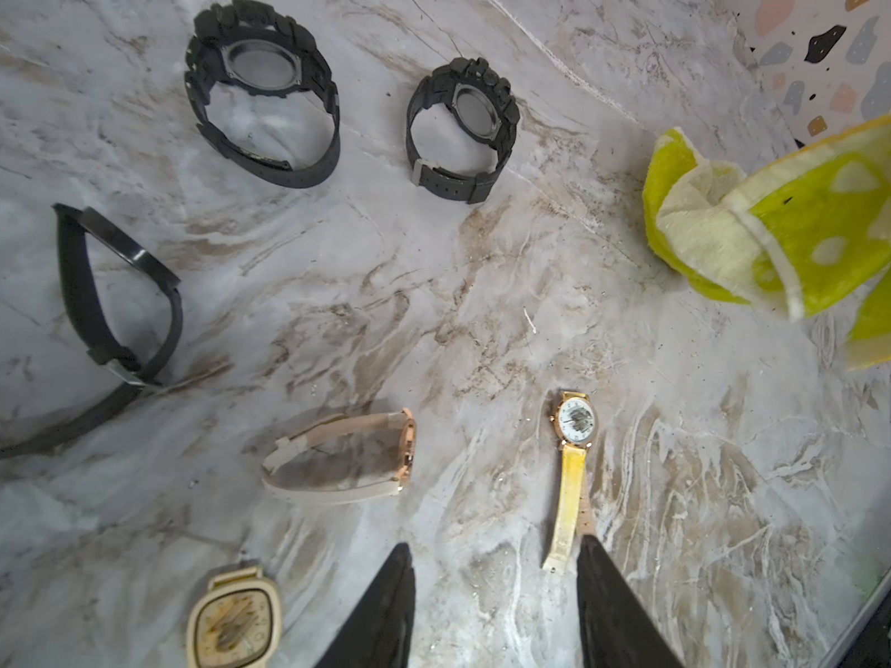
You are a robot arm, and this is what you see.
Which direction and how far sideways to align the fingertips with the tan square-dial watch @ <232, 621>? 11cm to the left
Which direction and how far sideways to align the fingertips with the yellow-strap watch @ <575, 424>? 6cm to the right
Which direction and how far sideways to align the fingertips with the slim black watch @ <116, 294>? 18cm to the left
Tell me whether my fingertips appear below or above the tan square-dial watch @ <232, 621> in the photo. above
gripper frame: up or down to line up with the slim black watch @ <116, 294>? up
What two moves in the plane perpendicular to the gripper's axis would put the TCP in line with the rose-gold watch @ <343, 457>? 8cm to the left / 5cm down
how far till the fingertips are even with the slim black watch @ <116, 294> 11cm
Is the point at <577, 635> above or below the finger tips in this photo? below
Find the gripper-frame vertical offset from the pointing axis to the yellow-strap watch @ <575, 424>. 6cm down
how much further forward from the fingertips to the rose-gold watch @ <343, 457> 9cm
